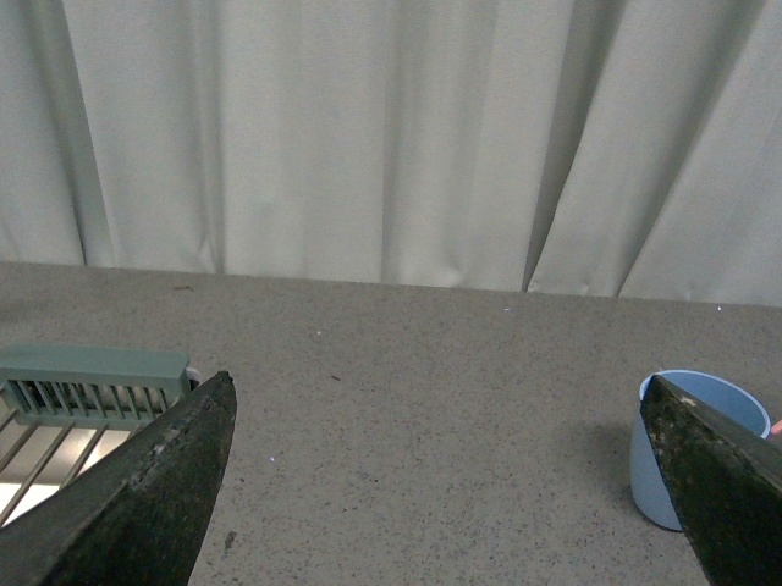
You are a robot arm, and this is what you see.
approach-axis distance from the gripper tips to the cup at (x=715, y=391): 20.0 cm
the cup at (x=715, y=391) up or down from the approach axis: Down
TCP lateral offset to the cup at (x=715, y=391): Right: 23.3 cm
